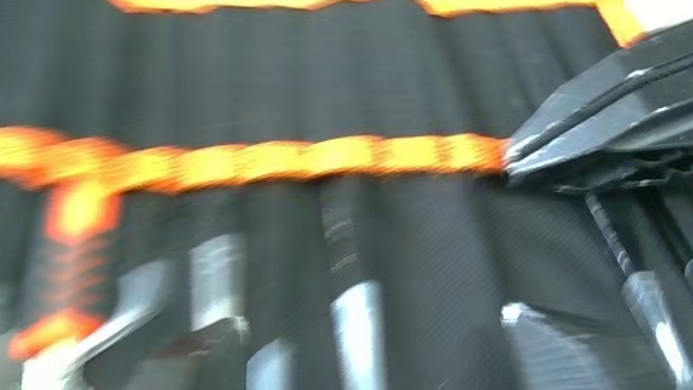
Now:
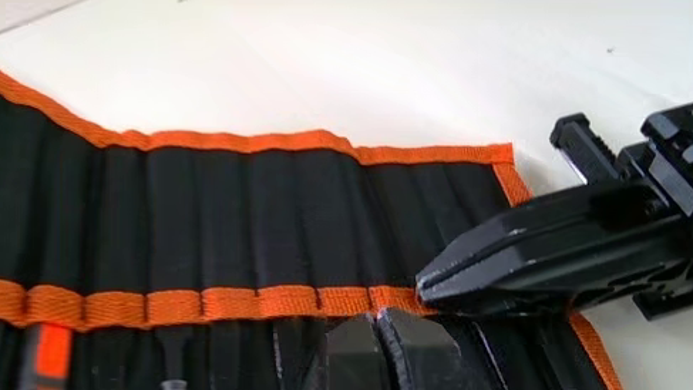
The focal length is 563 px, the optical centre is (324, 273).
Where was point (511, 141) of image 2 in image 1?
out of view
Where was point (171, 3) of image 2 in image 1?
out of view
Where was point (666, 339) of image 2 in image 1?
out of view
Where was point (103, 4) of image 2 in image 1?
out of view
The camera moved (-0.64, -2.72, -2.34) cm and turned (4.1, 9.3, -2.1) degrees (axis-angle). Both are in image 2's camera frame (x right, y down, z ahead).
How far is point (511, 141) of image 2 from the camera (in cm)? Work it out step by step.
Match in image 1: out of view, so can't triangulate
Depth by eye ≈ 22.8 cm
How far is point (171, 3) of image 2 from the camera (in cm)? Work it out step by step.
Match in image 1: out of view, so can't triangulate
Depth by eye ≈ 23.7 cm
